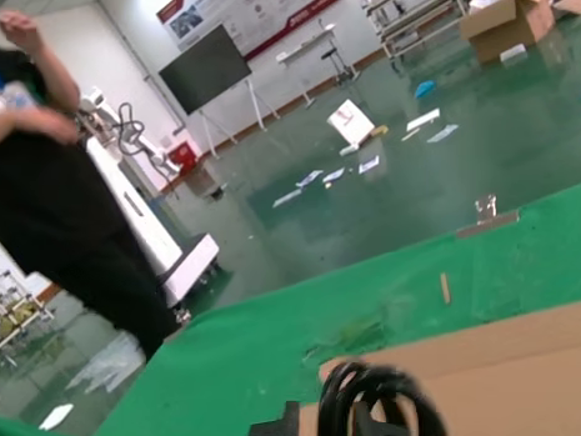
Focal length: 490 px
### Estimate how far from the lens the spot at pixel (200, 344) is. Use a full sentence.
From the viewpoint of this photo, the spot at pixel (200, 344) is 0.74 m away.

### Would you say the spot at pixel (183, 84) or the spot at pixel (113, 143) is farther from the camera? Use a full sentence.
Of the spot at pixel (183, 84) and the spot at pixel (113, 143), the more distant from the viewpoint is the spot at pixel (183, 84).

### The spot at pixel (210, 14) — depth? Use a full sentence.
Looking through the camera, the spot at pixel (210, 14) is about 7.16 m away.

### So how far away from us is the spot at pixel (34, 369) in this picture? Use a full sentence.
From where the picture was taken, the spot at pixel (34, 369) is about 3.92 m away.

